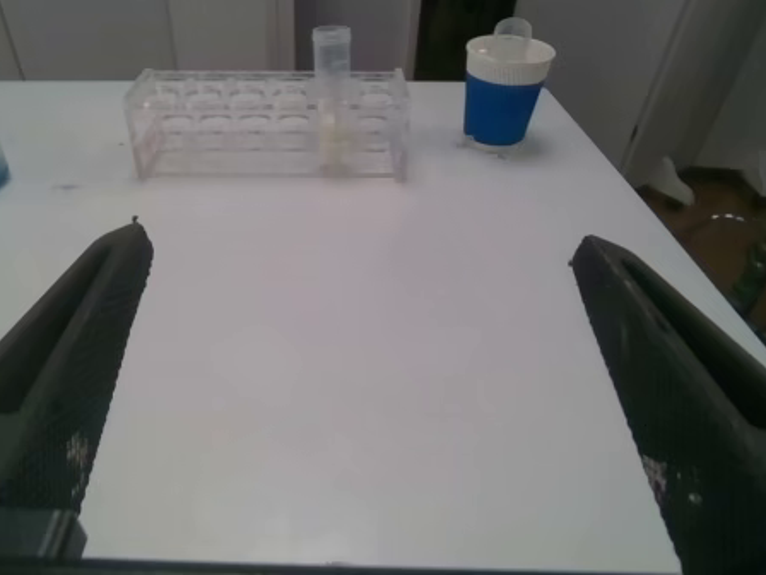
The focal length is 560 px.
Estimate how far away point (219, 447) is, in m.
0.287
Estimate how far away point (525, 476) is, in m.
0.273
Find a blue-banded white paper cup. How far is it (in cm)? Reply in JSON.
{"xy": [503, 81], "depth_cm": 48.6}
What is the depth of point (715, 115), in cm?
172.5
